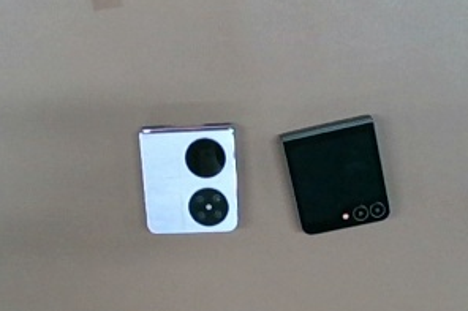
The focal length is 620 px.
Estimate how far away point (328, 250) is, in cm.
50.2
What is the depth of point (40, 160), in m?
0.504
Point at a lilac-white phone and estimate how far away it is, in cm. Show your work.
Position in the image: (190, 179)
Edge pixels: (187, 128), (191, 232)
Size in the image = √((191 - 187)² + (232 - 128)²) = 104 px
Physical size ≈ 8.4 cm
Distance = focal length × physical size / size in the image = 620 × 8.4 / 104 = 50.1 cm
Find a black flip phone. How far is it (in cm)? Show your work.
Position in the image: (335, 176)
Edge pixels: (326, 123), (347, 225)
Size in the image = √((347 - 326)² + (225 - 123)²) = 104 px
Physical size ≈ 8.2 cm
Distance = focal length × physical size / size in the image = 620 × 8.2 / 104 = 48.9 cm
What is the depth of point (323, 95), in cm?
47.5
